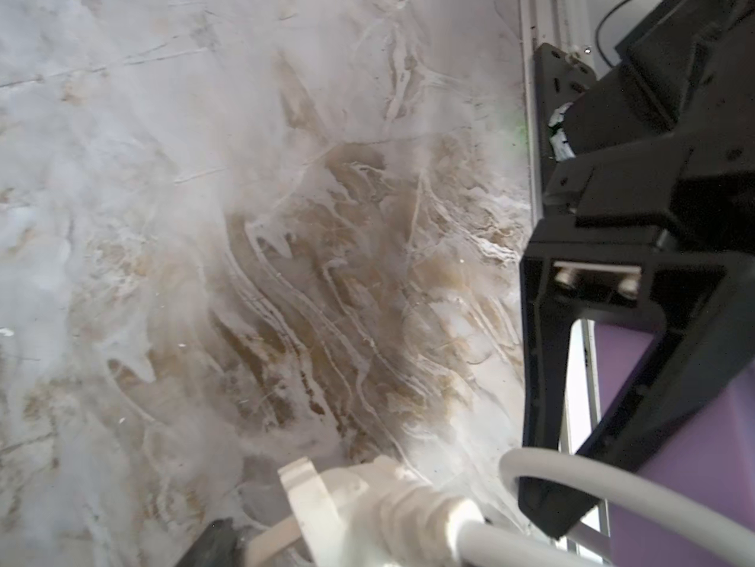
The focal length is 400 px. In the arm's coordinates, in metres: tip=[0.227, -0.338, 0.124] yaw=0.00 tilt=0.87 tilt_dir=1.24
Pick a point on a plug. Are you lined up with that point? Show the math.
Plug: at (343, 515)
Where the gripper would land, going straight down: (350, 538)
Offset right in the image ≈ -0.002 m
Offset up in the image ≈ 0.005 m
Image right, in the arm's axes = (cos(yaw), sin(yaw)) = (cos(0.00), sin(0.00)) = (1.000, 0.000)
Image up, in the arm's axes = (-sin(yaw), cos(yaw)) = (0.000, 1.000)
Move = offset right · image right + offset up · image up = -0.002 · (1.000, 0.000) + 0.005 · (0.000, 1.000) = (-0.002, 0.005) m
New position = tip + move = (0.227, -0.338) + (-0.002, 0.005) = (0.225, -0.333) m
Distance to move = √((-0.002)² + 0.005²) = 0.005 m
Lined up (within 0.02 m)? 0.005 < 0.02, so yes
